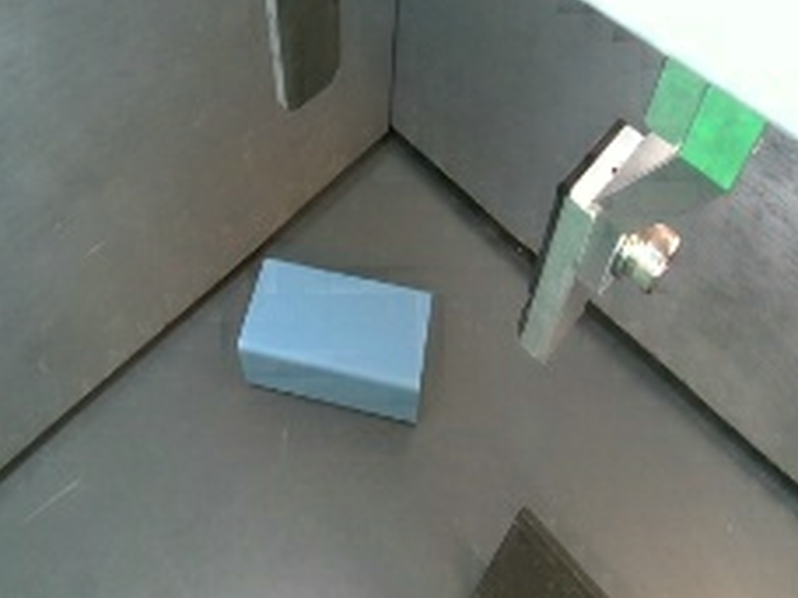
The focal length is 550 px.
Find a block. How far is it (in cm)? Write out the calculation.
Position in the image: (337, 340)
Edge pixels: (243, 318), (420, 357)
Apparent span = √((420 − 243)² + (357 − 318)²) = 181 px
Physical span ≈ 9.9 cm
Depth = focal length × physical span ÷ apparent span = 550 × 9.9 ÷ 181 = 30.1 cm
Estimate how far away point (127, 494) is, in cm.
29.2
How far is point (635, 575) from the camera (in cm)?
27.2
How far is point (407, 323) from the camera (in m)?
0.303
